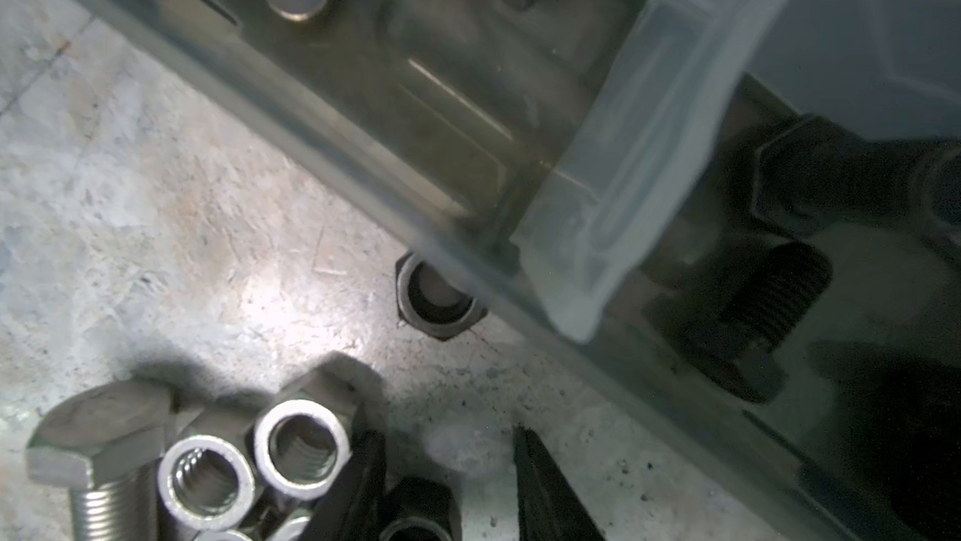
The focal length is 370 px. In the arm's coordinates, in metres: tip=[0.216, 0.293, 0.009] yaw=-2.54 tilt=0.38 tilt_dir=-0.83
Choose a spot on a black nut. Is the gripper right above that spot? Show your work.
Black nut: at (441, 311)
Going straight down, the gripper lands at: (442, 441)
Offset right in the image ≈ 0.000 m
Offset up in the image ≈ 0.035 m
Image right, in the arm's axes = (cos(yaw), sin(yaw)) = (cos(-2.54), sin(-2.54)) = (-0.824, -0.566)
Image up, in the arm's axes = (-sin(yaw), cos(yaw)) = (0.566, -0.824)
Move = offset right * image right + offset up * image up = 0.000 * (-0.824, -0.566) + 0.035 * (0.566, -0.824) = (0.020, -0.029) m
Goal = tip + move = (0.216, 0.293) + (0.020, -0.029) = (0.236, 0.264) m
Length of the move = sqrt(0.020^2 + (-0.029)^2) = 0.035 m
Lined up (within 0.02 m)? 0.035 >= 0.02, so no
